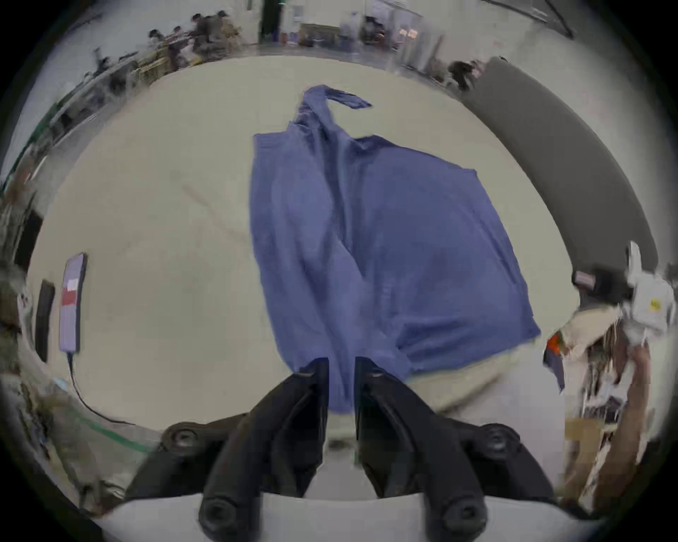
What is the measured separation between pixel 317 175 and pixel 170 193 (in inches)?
9.08

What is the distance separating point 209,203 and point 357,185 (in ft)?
0.711

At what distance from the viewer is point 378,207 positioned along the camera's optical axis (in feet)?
0.919

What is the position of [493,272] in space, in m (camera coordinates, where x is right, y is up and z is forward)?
(0.270, -0.002, 0.286)

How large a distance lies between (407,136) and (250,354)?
52.0 cm

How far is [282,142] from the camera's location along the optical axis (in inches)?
11.49

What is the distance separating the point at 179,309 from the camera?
17.1 centimetres

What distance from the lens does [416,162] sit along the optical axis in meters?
0.350

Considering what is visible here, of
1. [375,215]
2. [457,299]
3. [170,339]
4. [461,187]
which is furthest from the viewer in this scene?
[461,187]

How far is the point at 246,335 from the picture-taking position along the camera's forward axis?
183 millimetres

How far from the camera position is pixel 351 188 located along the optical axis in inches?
11.09

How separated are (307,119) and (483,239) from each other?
1.380 ft

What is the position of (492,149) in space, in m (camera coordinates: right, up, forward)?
(0.622, 0.498, 0.560)

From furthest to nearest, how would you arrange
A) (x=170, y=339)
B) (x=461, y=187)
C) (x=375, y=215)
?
1. (x=461, y=187)
2. (x=375, y=215)
3. (x=170, y=339)

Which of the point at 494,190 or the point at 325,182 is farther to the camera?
the point at 494,190

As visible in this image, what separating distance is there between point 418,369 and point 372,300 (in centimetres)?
10.2

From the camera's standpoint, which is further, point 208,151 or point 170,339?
point 208,151

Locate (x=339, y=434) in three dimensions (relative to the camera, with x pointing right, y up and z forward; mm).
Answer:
(0, -172, 166)

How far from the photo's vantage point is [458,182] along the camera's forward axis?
0.362 meters

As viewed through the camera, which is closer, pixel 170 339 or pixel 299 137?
pixel 170 339

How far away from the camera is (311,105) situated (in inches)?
13.85

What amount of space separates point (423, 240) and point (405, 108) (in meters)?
0.520

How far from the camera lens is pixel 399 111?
0.452 meters
